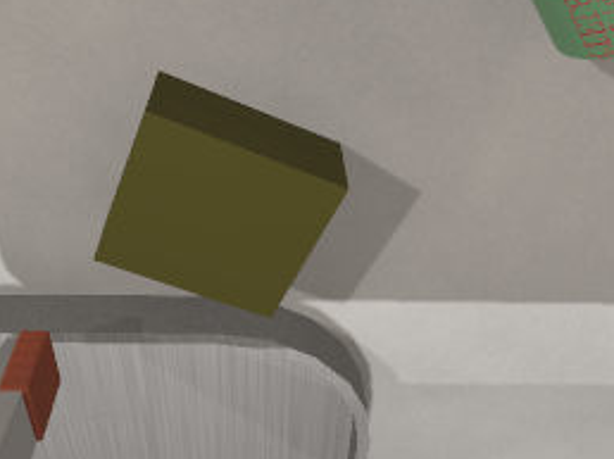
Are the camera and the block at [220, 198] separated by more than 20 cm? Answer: no
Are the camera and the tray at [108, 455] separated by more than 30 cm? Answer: no
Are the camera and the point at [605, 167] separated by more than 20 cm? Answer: no
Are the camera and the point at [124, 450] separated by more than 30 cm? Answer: no
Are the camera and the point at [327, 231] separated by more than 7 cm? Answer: yes
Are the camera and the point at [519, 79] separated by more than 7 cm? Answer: yes
